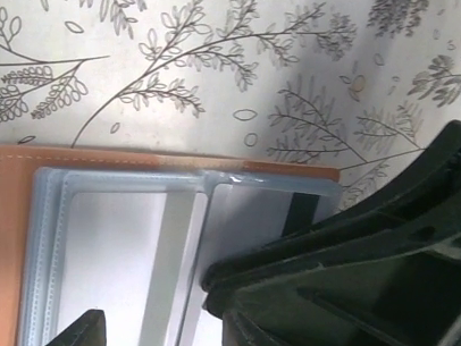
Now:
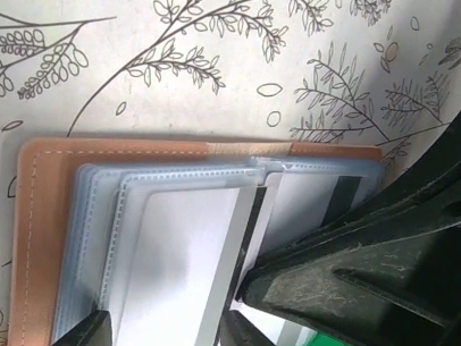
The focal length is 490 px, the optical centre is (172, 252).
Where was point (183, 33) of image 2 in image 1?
[165, 68]
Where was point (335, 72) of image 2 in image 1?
[305, 100]
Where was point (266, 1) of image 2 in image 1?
[236, 42]
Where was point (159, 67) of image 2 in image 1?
[146, 95]
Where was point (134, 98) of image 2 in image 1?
[126, 119]
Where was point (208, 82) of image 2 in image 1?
[189, 107]
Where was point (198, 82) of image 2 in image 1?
[180, 107]
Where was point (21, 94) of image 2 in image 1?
[33, 115]
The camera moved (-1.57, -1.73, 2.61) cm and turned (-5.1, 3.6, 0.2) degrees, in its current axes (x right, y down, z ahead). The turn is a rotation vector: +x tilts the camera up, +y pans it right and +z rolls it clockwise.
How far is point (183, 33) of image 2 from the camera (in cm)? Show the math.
Same point in image 1: (165, 68)
Lens distortion: small
Without the rotation = (165, 68) rotated by (5.1, -3.6, -0.2) degrees = (132, 16)
Disparity in x = 132 - 183 = -51 px
Pixels from centre = 132 - 172 = -40 px
Depth = (focal length * move right - pixels from centre * move ahead) / disparity = (490 * (-1.57) - (-40) * 2.61) / (-51) = (-769.3 - (-104.4)) / (-51) = -664.9 / (-51) = 13.0 cm
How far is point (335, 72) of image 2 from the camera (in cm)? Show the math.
Same point in image 1: (305, 100)
Lens distortion: small
Without the rotation = (305, 100) rotated by (5.1, -3.6, -0.2) degrees = (276, 53)
Disparity in x = 276 - 335 = -59 px
Pixels from centre = 276 - 172 = 104 px
Depth = (focal length * move right - pixels from centre * move ahead) / disparity = (490 * (-1.57) - 104 * 2.61) / (-59) = (-769.3 - 271.44) / (-59) = -1040.74 / (-59) = 17.6 cm
